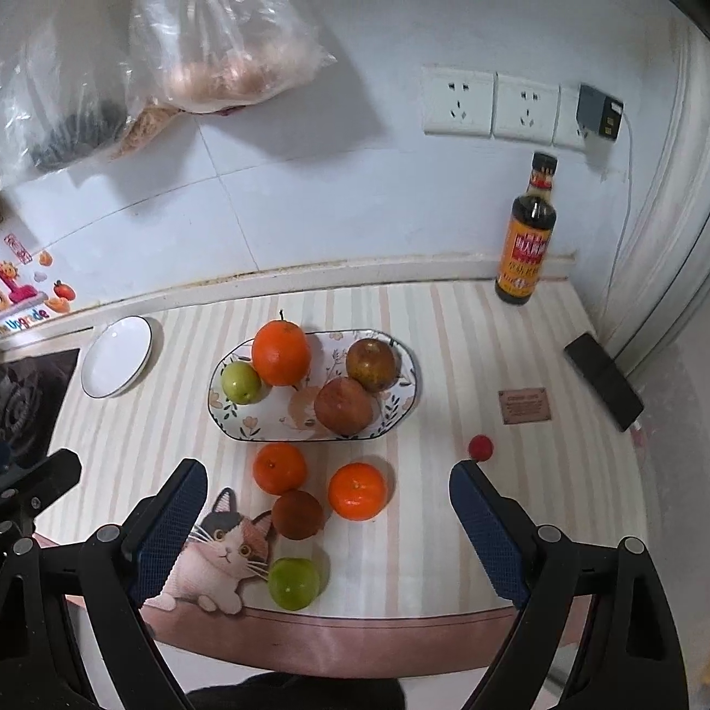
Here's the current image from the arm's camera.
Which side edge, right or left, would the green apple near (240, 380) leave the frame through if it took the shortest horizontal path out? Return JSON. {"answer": "left"}
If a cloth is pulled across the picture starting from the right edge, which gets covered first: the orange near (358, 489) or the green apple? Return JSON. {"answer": "the orange"}
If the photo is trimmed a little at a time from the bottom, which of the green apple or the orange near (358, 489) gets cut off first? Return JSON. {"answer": "the orange"}
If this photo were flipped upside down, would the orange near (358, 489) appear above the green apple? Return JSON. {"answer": "yes"}
